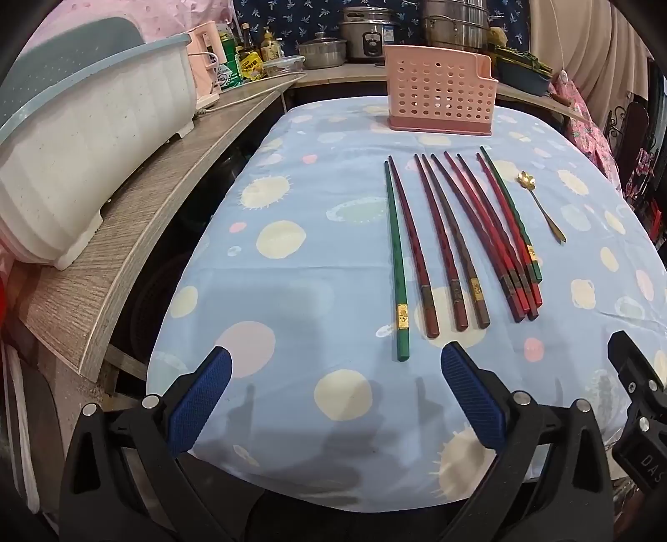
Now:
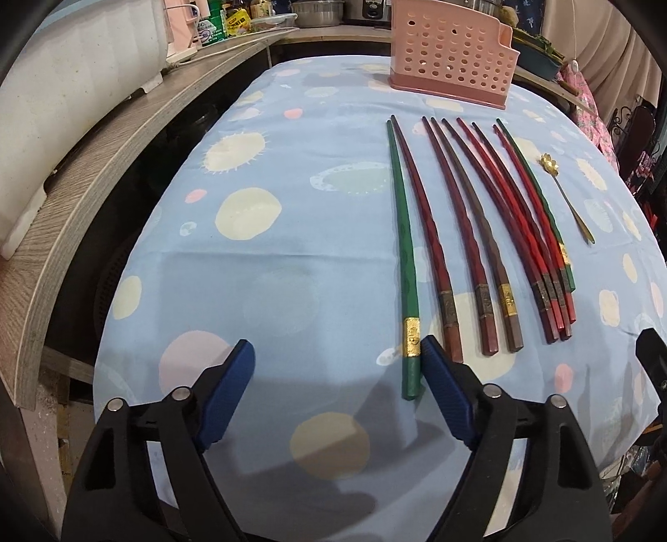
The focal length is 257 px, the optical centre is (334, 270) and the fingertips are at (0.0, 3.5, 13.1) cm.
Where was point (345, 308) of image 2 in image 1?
[353, 300]
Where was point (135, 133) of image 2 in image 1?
[186, 176]
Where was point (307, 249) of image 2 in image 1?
[324, 263]
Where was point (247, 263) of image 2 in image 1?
[282, 274]
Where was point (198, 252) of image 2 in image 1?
[244, 268]
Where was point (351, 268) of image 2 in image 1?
[357, 273]
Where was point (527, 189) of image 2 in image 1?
[501, 205]
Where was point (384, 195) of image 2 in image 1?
[382, 222]
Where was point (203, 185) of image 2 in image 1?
[242, 219]
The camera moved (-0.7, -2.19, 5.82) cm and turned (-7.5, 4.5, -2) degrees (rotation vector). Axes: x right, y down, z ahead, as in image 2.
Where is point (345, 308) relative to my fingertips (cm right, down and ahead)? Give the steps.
In image 1: (353, 300)
Lens distortion: small
With the camera's turn undone = (353, 300) rotated by (7.5, -4.5, 2) degrees = (332, 266)
Disparity in y = 266 - 308 = -42 px
Pixels from centre = 266 - 270 = -4 px
Depth = (focal length * move down - pixels from centre * move ahead) / disparity = (257 * (-2.19) - (-4) * 5.82) / (-42) = (-562.83 - (-23.28)) / (-42) = -539.55 / (-42) = 12.8 cm
Right of the camera = (x - centre x) * depth / focal length = (345 - 334) * 12.8 / 257 = 0.5 cm
Down from the camera = (y - centre y) * depth / focal length = (308 - 270) * 12.8 / 257 = 1.9 cm
From the fingertips = (right, down, depth) - fingertips = (0.5, 1.9, 12.8) - (0.0, 3.5, 13.1) = (0.5, -1.6, -0.3) cm
Would closing now pinch that exact spot? maybe
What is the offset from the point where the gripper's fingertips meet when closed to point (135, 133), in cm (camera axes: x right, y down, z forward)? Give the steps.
In image 1: (186, 176)
Lens distortion: too large to triangulate
Depth ≈ 13.8 cm
Right of the camera ≈ -16.1 cm
Down from the camera ≈ -11.1 cm
From the fingertips = (right, down, depth) - fingertips = (-16.1, -11.1, 13.8) - (0.0, 3.5, 13.1) = (-16.1, -14.6, 0.7) cm
Would closing now pinch that exact spot? no
